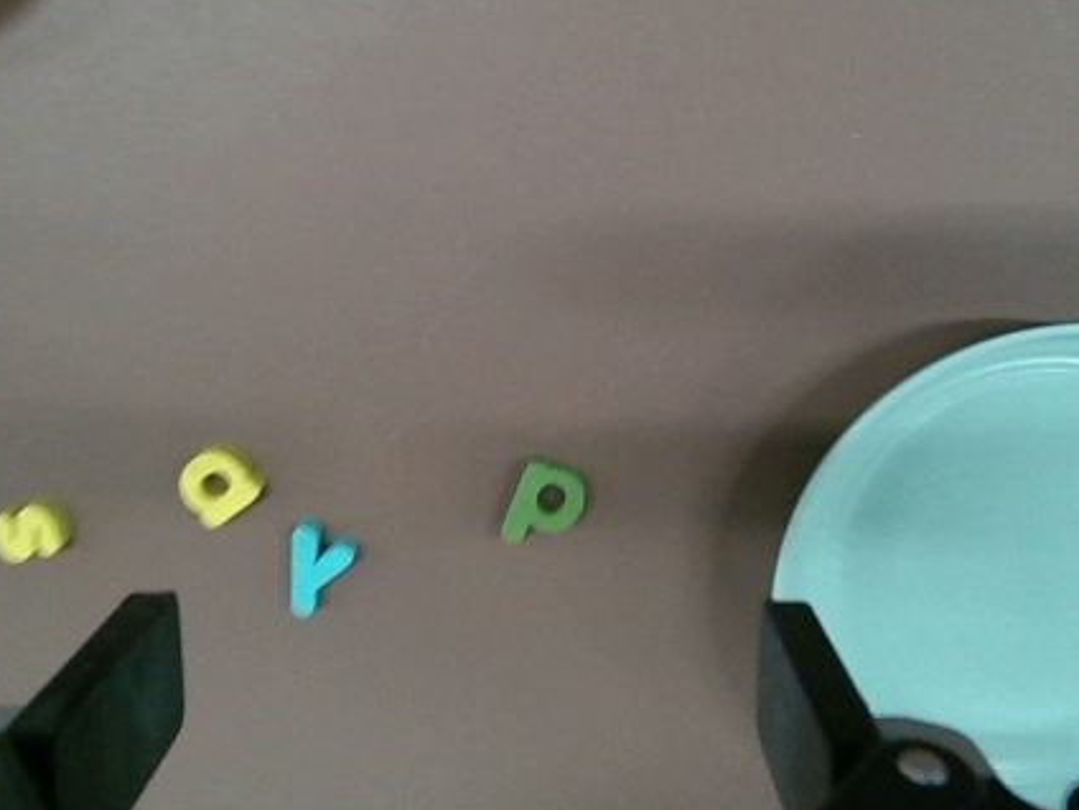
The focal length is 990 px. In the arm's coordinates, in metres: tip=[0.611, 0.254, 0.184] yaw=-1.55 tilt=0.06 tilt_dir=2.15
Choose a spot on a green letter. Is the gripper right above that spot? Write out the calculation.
Green letter: at (543, 503)
Spot straight below the gripper: (534, 354)
Gap right in the image ≈ 0.002 m
Gap up in the image ≈ -0.056 m
Image right, in the arm's axes = (cos(yaw), sin(yaw)) = (cos(-1.55), sin(-1.55)) = (0.021, -1.000)
Image up, in the arm's axes = (-sin(yaw), cos(yaw)) = (1.000, 0.021)
Move = gap right × image right + gap up × image up = 0.002 × (0.021, -1.000) + (-0.056) × (1.000, 0.021) = (-0.056, -0.003) m
New position = tip + move = (0.611, 0.254) + (-0.056, -0.003) = (0.555, 0.251) m
Length of the move = √((-0.056)² + (-0.003)²) = 0.056 m
Lined up (within 0.02 m)? 0.056 ≥ 0.02, so no
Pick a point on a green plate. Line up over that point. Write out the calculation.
Green plate: at (1065, 561)
Spot straight below the gripper: (534, 354)
Gap right in the image ≈ 0.190 m
Gap up in the image ≈ -0.078 m
Image right, in the arm's axes = (cos(yaw), sin(yaw)) = (cos(-1.55), sin(-1.55)) = (0.021, -1.000)
Image up, in the arm's axes = (-sin(yaw), cos(yaw)) = (1.000, 0.021)
Move = gap right × image right + gap up × image up = 0.190 × (0.021, -1.000) + (-0.078) × (1.000, 0.021) = (-0.074, -0.192) m
New position = tip + move = (0.611, 0.254) + (-0.074, -0.192) = (0.537, 0.062) m
Length of the move = √((-0.074)² + (-0.192)²) = 0.206 m
Lined up to begin with (within 0.02 m)? 0.206 ≥ 0.02, so no
